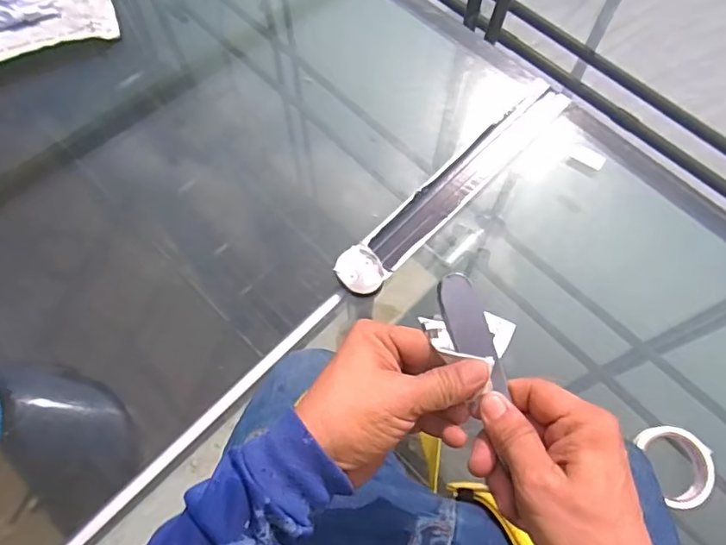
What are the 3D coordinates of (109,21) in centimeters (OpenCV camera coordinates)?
(-47.0, -46.7, 102.1)

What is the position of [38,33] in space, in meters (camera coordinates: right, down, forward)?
(-0.595, -0.438, 1.008)

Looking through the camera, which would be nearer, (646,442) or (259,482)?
(259,482)

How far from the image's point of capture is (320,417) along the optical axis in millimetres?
307

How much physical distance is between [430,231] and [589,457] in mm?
560

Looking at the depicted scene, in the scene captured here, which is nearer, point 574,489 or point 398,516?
point 574,489

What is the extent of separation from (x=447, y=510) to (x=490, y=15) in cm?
191.5

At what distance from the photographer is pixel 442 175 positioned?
86.5 centimetres

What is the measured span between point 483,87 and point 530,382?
237.2cm

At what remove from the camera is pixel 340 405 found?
0.31 m

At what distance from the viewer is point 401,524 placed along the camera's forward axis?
1.574 ft

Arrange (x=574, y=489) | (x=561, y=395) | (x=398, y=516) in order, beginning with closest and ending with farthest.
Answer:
(x=574, y=489), (x=561, y=395), (x=398, y=516)

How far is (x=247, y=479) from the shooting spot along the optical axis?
0.969 ft

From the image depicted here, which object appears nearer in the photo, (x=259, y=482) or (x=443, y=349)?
(x=259, y=482)

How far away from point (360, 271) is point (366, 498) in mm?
367

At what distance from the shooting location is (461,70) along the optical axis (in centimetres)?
239.7

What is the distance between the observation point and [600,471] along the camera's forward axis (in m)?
0.29

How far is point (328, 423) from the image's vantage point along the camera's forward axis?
30.5cm

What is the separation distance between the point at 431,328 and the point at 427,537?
0.22m

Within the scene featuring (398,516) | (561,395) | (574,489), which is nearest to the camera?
(574,489)

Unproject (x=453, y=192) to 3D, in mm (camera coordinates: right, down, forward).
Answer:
(138, -122, 840)

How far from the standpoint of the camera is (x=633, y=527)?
0.28 metres
